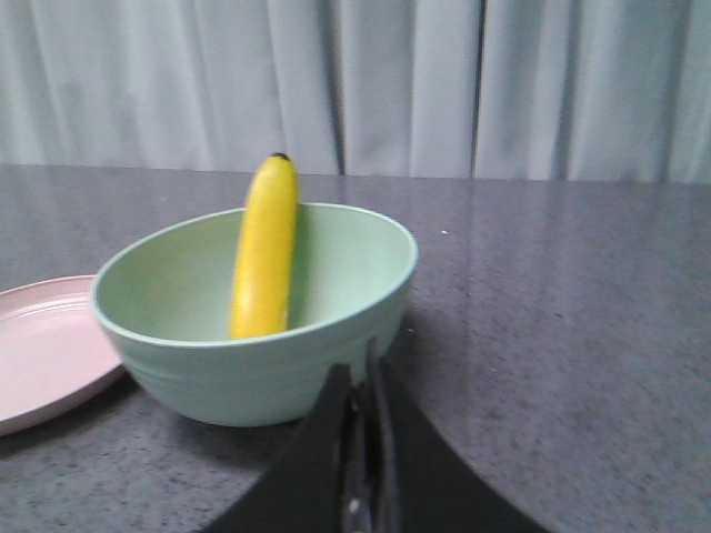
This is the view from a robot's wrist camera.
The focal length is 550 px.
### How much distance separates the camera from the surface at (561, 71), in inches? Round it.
27 inches.

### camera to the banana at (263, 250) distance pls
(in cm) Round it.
39 centimeters.

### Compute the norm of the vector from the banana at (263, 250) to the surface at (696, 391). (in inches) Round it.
12 inches.

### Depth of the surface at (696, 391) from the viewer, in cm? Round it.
35 centimeters.

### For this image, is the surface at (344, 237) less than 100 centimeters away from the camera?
Yes.

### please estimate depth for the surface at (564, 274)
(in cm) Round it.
50 centimeters.

